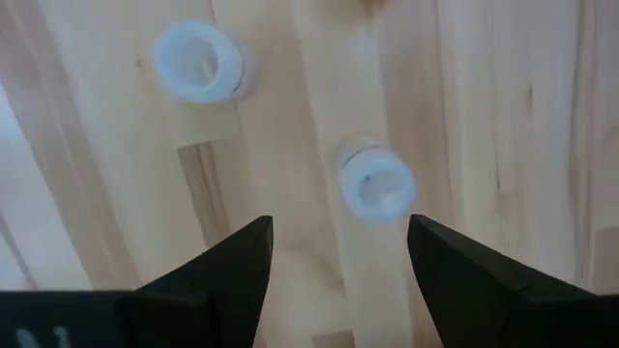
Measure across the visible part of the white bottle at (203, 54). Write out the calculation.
Physical size: about 3.0 cm
Edge pixels: (203, 22), (203, 101)
Apparent size = 101 - 22 = 79 px
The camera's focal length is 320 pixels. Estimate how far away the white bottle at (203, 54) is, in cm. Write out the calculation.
Depth = focal length * physical size / apparent size = 320 * 3.0 / 79 = 12.2 cm
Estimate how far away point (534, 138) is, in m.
0.196
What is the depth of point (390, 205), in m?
0.142
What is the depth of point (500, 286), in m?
0.061
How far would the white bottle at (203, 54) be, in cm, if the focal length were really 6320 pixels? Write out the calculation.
Depth = focal length * physical size / apparent size = 6320 * 3.0 / 79 = 240.0 cm
